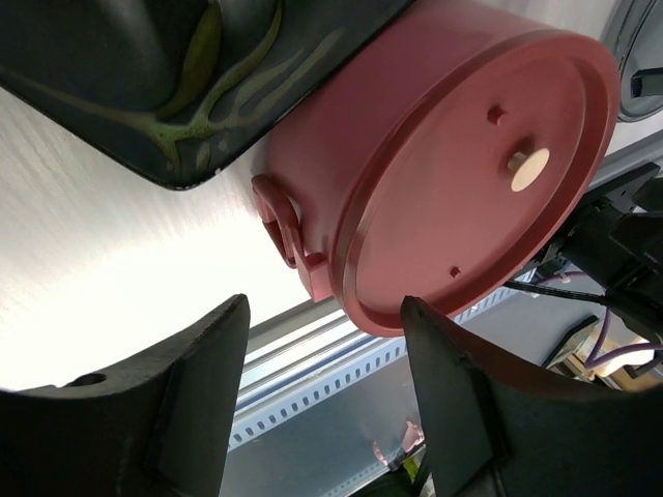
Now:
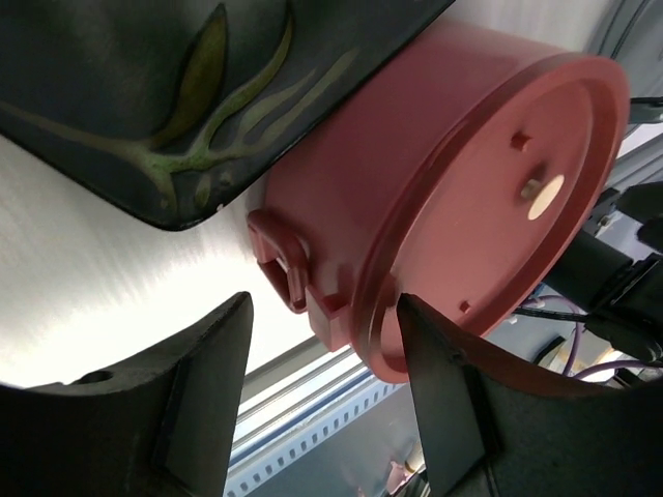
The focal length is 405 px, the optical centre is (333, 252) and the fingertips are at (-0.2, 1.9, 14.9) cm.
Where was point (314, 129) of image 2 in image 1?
[304, 103]
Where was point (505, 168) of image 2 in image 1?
[484, 141]
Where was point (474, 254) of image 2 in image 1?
[461, 221]
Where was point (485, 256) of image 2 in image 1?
[473, 224]
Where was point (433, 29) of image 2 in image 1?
[420, 5]
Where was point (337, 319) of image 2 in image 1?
[315, 272]
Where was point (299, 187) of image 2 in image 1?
[290, 155]
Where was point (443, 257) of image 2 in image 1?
[425, 222]
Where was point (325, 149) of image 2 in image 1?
[312, 121]
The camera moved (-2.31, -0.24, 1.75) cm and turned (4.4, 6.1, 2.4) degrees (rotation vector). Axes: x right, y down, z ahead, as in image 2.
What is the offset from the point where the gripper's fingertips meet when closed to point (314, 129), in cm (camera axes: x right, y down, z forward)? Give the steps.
Match in image 1: (304, 103)
Lens distortion: small
Corrected for the turn = (304, 103) rotated by (-4.4, -6.1, -2.4) degrees = (256, 138)
Parallax in x = 256 - 314 = -58 px
Pixels from centre = 256 - 333 = -77 px
Depth = (focal length * move right - pixels from centre * move ahead) / parallax = (405 * (-2.31) - (-77) * 1.75) / (-58) = (-935.55 - (-134.75)) / (-58) = -800.8 / (-58) = 13.8 cm
Right of the camera = (x - centre x) * depth / focal length = (314 - 333) * 13.8 / 405 = -0.6 cm
Down from the camera = (y - centre y) * depth / focal length = (129 - 252) * 13.8 / 405 = -4.2 cm
Offset = (right, down, depth) - fingertips = (-0.6, -4.2, 13.8) - (-0.2, 1.9, 14.9) = (-0.4, -6.1, -1.1) cm
Between the fingers? no
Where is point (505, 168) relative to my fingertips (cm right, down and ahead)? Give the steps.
Match in image 1: (484, 141)
Lens distortion: small
Corrected for the turn = (484, 141) rotated by (-4.4, -6.1, -2.4) degrees = (431, 172)
Parallax in x = 431 - 505 = -74 px
Pixels from centre = 431 - 333 = 98 px
Depth = (focal length * move right - pixels from centre * move ahead) / parallax = (405 * (-2.31) - 98 * 1.75) / (-74) = (-935.55 - 171.5) / (-74) = -1107.05 / (-74) = 15.0 cm
Right of the camera = (x - centre x) * depth / focal length = (505 - 333) * 15.0 / 405 = 6.4 cm
Down from the camera = (y - centre y) * depth / focal length = (168 - 252) * 15.0 / 405 = -3.1 cm
Offset = (right, down, depth) - fingertips = (6.4, -3.1, 15.0) - (-0.2, 1.9, 14.9) = (6.6, -5.0, 0.1) cm
Between the fingers? no
